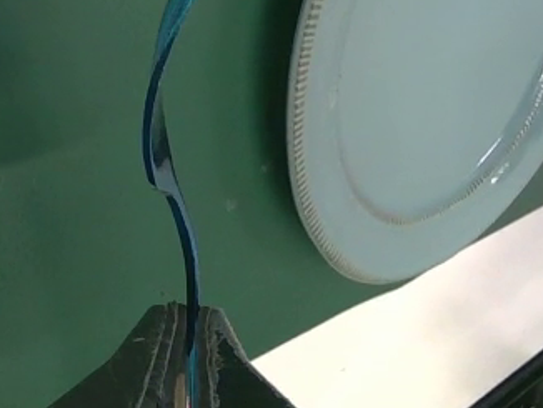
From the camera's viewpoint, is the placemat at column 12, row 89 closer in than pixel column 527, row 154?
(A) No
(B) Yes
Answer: B
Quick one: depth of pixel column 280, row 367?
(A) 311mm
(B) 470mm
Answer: A
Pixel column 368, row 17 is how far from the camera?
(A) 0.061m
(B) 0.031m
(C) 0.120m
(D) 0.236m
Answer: D
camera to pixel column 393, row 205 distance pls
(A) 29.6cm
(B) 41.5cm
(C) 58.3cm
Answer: A
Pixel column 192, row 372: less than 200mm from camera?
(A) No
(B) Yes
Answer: B
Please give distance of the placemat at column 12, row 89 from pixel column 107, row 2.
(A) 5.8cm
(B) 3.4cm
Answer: B
